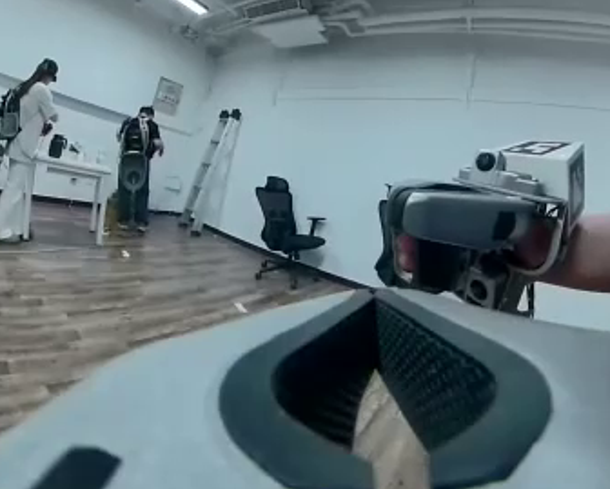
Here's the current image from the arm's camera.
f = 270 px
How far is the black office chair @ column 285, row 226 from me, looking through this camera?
3.14 m
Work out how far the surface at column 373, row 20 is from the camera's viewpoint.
1.99 m
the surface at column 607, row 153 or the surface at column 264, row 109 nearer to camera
the surface at column 607, row 153
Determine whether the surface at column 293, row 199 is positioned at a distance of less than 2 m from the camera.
no
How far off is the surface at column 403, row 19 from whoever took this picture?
1.80 m
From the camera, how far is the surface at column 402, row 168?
2.58 m
